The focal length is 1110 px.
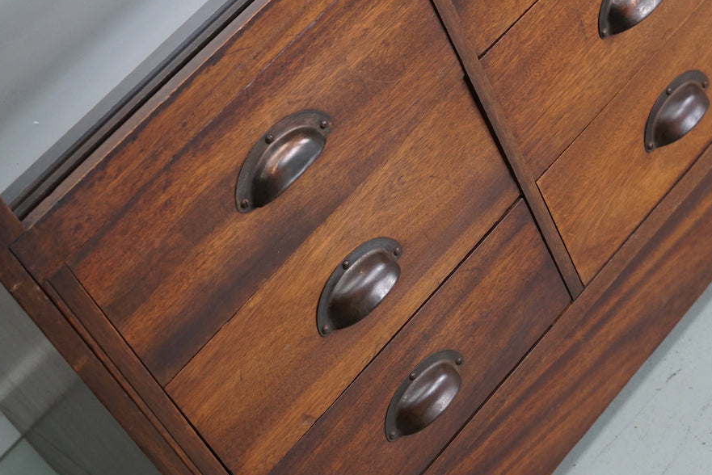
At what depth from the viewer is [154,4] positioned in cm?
98

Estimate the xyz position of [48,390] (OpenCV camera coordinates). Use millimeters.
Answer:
(-334, 166, 1213)

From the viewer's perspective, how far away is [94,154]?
3.02ft

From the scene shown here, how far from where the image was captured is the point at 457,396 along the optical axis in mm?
1297

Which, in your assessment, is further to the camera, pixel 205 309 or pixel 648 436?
pixel 648 436

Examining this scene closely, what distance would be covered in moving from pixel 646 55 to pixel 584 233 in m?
0.23

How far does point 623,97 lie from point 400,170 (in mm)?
365

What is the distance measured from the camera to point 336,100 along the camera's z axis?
3.52 ft

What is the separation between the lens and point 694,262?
1.53 meters

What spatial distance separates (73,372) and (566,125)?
0.64m

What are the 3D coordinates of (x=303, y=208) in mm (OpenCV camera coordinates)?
(-51, -28, 1075)

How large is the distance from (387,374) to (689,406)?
497 millimetres

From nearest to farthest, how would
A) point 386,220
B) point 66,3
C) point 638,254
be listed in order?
point 66,3, point 386,220, point 638,254

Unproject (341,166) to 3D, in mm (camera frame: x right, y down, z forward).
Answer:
(-14, -70, 1096)

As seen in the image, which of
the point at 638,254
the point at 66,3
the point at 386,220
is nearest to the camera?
the point at 66,3

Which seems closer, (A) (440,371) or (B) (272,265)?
(B) (272,265)

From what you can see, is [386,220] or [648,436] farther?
[648,436]

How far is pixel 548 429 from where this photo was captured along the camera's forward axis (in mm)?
1418

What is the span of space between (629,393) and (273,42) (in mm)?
791

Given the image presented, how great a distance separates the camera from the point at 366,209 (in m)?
1.13

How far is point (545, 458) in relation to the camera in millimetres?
1433

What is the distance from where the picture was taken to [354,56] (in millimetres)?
1074

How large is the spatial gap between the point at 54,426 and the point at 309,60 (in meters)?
0.63
